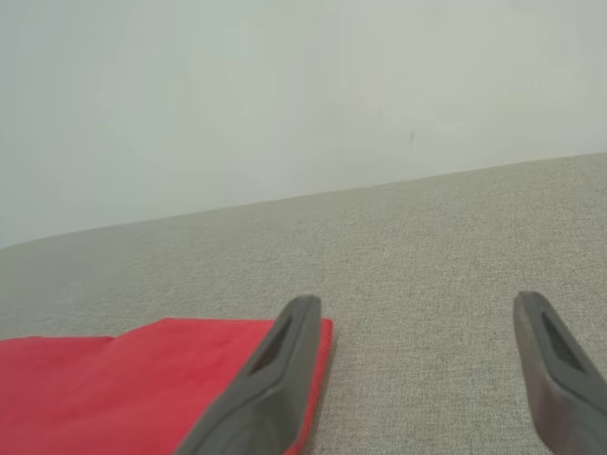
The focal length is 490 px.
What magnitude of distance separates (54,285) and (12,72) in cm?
44.1

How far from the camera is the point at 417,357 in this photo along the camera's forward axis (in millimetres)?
233

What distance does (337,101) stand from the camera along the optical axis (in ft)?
2.132

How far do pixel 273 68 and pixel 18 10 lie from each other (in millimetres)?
331

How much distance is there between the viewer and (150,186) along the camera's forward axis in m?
0.792

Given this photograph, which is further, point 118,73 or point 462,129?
point 118,73

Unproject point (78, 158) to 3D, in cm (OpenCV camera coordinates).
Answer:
(-30.7, -9.2, 81.0)

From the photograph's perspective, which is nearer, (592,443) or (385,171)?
(592,443)

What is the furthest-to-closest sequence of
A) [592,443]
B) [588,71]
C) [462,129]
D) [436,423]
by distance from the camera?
[462,129], [588,71], [436,423], [592,443]

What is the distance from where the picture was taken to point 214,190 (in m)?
0.762

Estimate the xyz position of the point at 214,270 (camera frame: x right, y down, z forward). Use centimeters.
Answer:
(-6.4, 3.3, 39.2)

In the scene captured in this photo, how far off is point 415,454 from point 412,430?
0.040 ft

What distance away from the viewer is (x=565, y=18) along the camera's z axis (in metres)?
0.521

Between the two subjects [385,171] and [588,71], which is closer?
[588,71]

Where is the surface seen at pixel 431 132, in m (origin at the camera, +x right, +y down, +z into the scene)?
(0.162, -0.124, 0.624)

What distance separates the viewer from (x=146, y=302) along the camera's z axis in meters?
0.378

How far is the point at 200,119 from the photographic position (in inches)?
28.41

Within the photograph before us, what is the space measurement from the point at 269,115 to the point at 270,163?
64 mm

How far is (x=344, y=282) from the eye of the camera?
315 mm

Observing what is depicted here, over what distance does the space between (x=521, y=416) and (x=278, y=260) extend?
0.744 ft

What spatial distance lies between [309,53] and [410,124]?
5.72 inches

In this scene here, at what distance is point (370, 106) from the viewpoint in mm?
638

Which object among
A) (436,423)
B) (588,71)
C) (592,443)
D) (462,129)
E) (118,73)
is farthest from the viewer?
(118,73)
